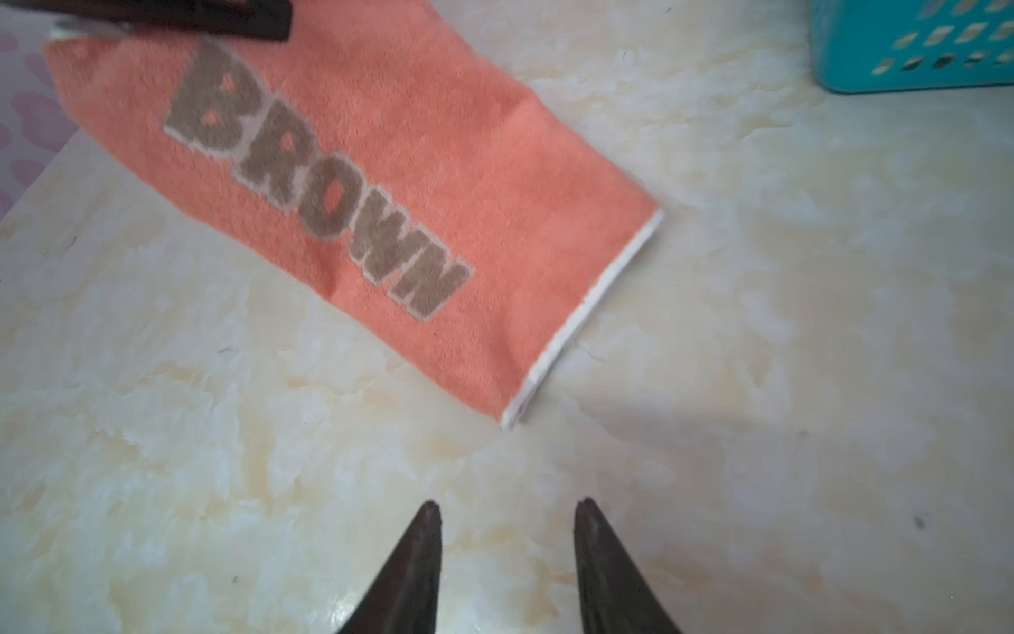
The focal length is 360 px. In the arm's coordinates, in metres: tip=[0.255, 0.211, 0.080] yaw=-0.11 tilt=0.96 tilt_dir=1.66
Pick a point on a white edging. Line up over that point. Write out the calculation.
White edging: at (515, 408)
Spot straight below the gripper: (543, 514)
Offset right in the picture ≈ -0.008 m
Offset up in the picture ≈ 0.040 m
Picture right, in the arm's axes = (cos(yaw), sin(yaw)) = (cos(-0.11), sin(-0.11)) = (0.994, -0.110)
Picture up, in the arm's axes = (-sin(yaw), cos(yaw)) = (0.110, 0.994)
Move = offset right × picture right + offset up × picture up = -0.008 × (0.994, -0.110) + 0.040 × (0.110, 0.994) = (-0.004, 0.041) m
Goal = tip + move = (0.255, 0.211) + (-0.004, 0.041) = (0.251, 0.252) m
Distance to move = √((-0.004)² + 0.041²) = 0.041 m
Lined up before the move (within 0.02 m)? 0.041 ≥ 0.02, so no
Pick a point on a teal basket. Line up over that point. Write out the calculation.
Teal basket: at (885, 45)
Spot straight below the gripper: (543, 514)
Offset right in the picture ≈ 0.168 m
Offset up in the picture ≈ 0.172 m
Picture right, in the arm's axes = (cos(yaw), sin(yaw)) = (cos(-0.11), sin(-0.11)) = (0.994, -0.110)
Picture up, in the arm's axes = (-sin(yaw), cos(yaw)) = (0.110, 0.994)
Move = offset right × picture right + offset up × picture up = 0.168 × (0.994, -0.110) + 0.172 × (0.110, 0.994) = (0.186, 0.152) m
Goal = tip + move = (0.255, 0.211) + (0.186, 0.152) = (0.441, 0.363) m
Distance to move = √(0.186² + 0.152²) = 0.240 m
Lined up before the move (within 0.02 m)? 0.240 ≥ 0.02, so no
